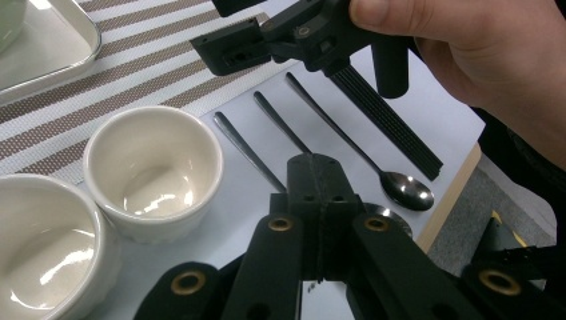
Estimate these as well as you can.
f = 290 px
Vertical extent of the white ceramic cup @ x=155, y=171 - 6.9 cm
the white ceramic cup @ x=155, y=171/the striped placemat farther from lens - the striped placemat
